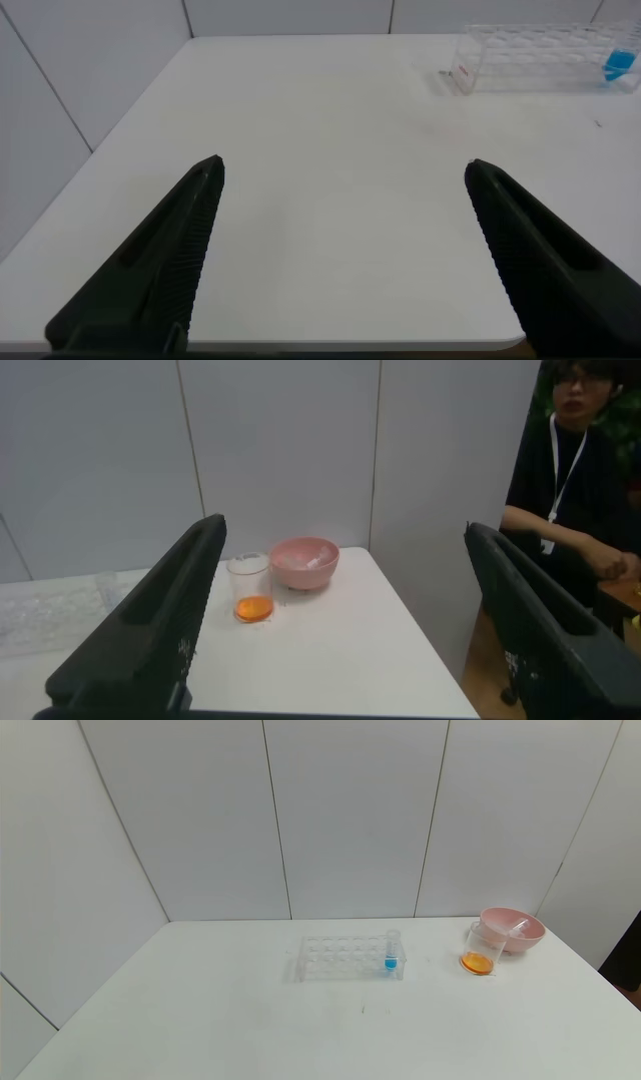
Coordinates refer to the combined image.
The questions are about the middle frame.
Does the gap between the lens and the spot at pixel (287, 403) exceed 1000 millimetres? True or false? false
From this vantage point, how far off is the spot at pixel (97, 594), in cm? about 66.5 centimetres
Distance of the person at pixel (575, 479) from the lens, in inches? about 39.8 inches
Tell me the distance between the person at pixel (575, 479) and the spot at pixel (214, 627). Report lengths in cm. about 113.9 centimetres
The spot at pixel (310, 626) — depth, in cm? about 58.2 centimetres
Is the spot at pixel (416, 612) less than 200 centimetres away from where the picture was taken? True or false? true
